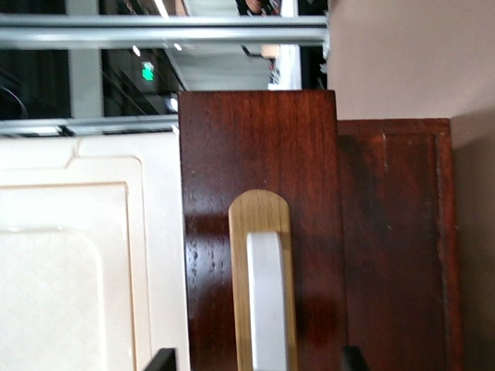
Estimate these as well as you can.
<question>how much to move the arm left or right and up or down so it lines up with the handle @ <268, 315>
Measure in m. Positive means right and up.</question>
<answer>[+0.006, +0.017]</answer>
